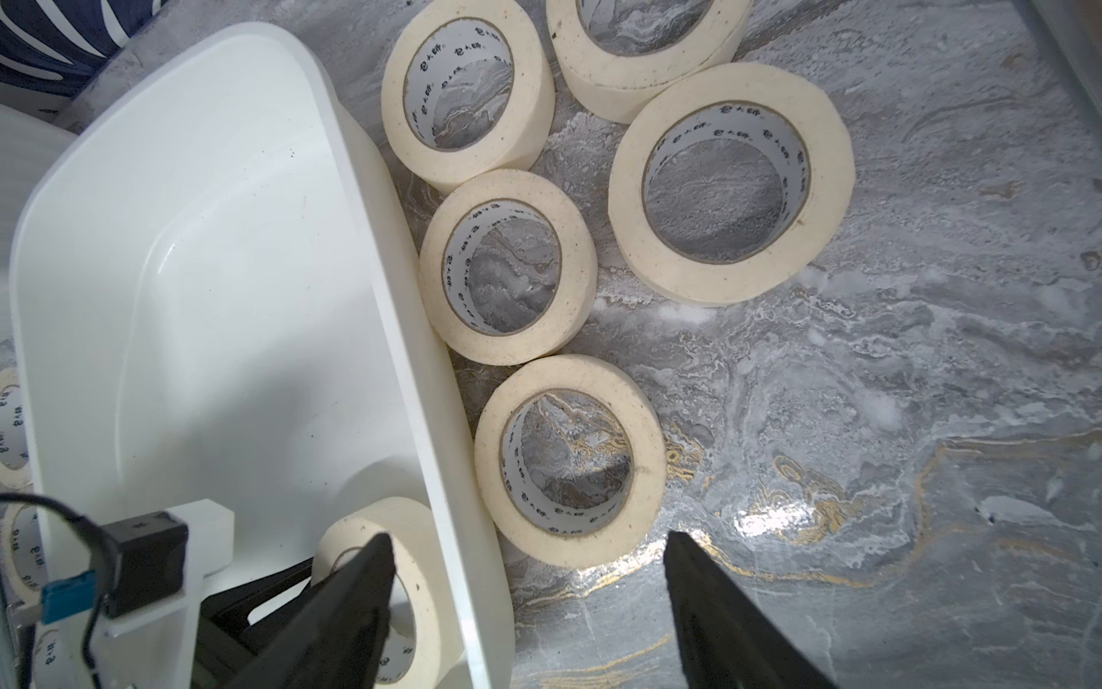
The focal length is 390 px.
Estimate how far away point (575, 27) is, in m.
0.23
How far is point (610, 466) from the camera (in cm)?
25.6
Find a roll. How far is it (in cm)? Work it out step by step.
Pixel: (752, 104)
Edges: (679, 82), (780, 283)
Size in pixels = √((780 - 679)² + (283 - 82)²) = 225 px
True size ≈ 11.5 cm
Distance = focal length × true size / size in pixels = 390 × 11.5 / 225 = 19.9 cm
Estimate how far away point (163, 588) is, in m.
0.20
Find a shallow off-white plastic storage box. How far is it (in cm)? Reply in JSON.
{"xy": [235, 367], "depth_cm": 34.2}
